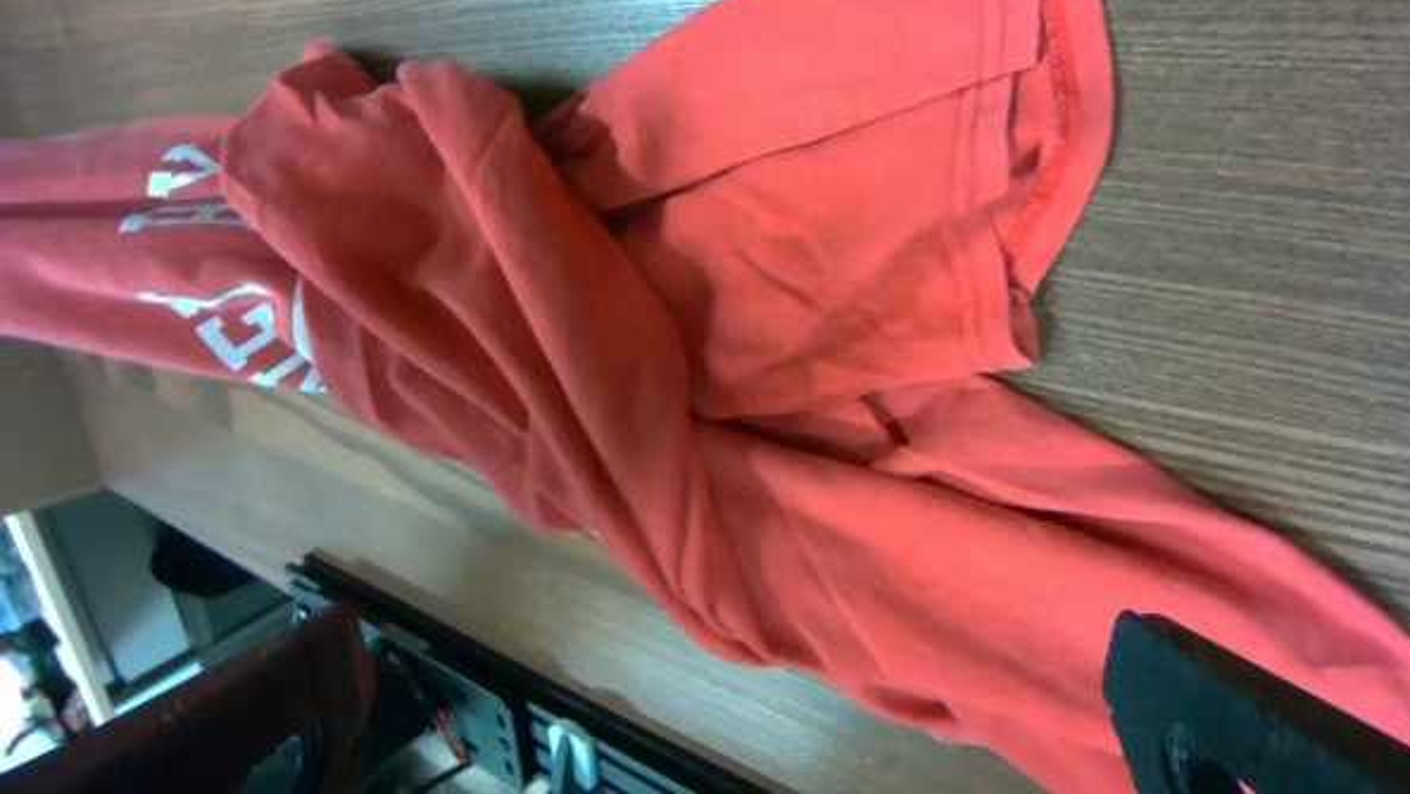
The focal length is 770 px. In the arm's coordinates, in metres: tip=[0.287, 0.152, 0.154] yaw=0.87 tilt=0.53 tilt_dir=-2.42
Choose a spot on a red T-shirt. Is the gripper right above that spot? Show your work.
Red T-shirt: pixel (669, 303)
Spot straight below the gripper: (1033, 320)
Gap right in the image ~ -0.127 m
Gap up in the image ~ -0.012 m (as if seen from straight overhead; perspective puts the point's pixel above the landing spot)
Image right, in the arm's axes = (cos(yaw), sin(yaw)) = (cos(0.87), sin(0.87)) = (0.645, 0.764)
Image up, in the arm's axes = (-sin(yaw), cos(yaw)) = (-0.764, 0.645)
Move = gap right * image right + gap up * image up = -0.127 * (0.645, 0.764) + (-0.012) * (-0.764, 0.645) = (-0.073, -0.105) m
Goal = tip + move = (0.287, 0.152) + (-0.073, -0.105) = (0.214, 0.047) m
Length of the move = sqrt((-0.073)**2 + (-0.105)**2) = 0.128 m
Lined up (within 0.02 m)? 0.128 >= 0.02, so no
